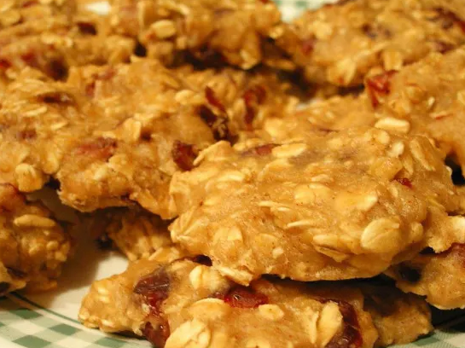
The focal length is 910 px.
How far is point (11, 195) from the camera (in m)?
0.210
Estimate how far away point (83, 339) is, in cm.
19.9
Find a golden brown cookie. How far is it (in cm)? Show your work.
Pixel: (248, 321)
Edges: (82, 308), (427, 331)
Apparent size = √((427 − 82)² + (331 − 308)²) = 346 px
True size ≈ 7.2 cm
Depth = focal length × true size / apparent size = 910 × 7.2 / 346 = 18.9 cm
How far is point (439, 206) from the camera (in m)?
0.195
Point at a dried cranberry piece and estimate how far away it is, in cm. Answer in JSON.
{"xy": [346, 336], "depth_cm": 18.5}
